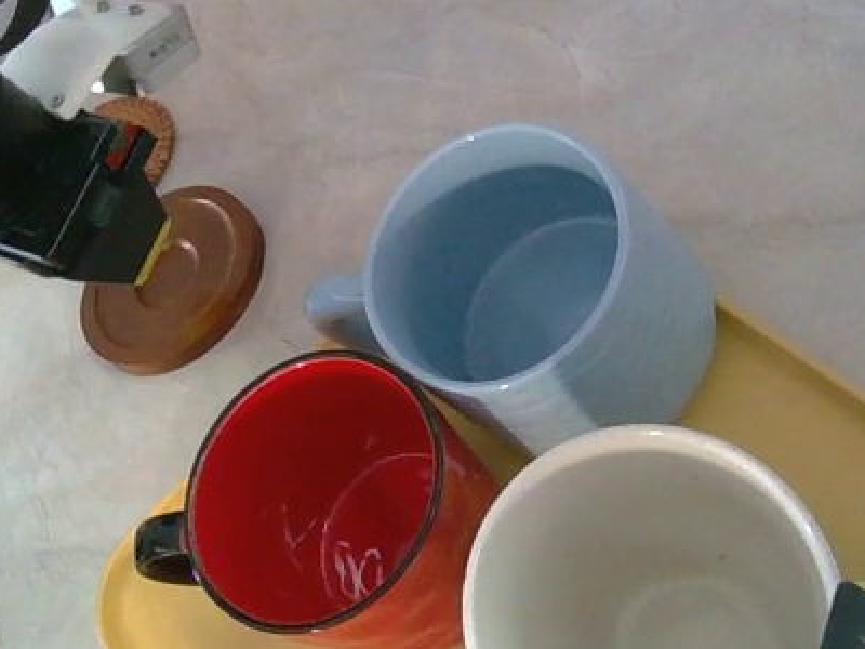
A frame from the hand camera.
Question: Does the blue cup at <526, 286> have a width above 0.1 m? Format: JSON
Answer: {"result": false}

Question: Compared with the white cup at <651, 578>, is the blue cup at <526, 286> down or up in the picture? Format: JSON
Answer: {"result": "up"}

Question: Is the white cup at <651, 578> to the left or right of the red cup at <340, 500> in the image? Format: JSON
Answer: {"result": "right"}

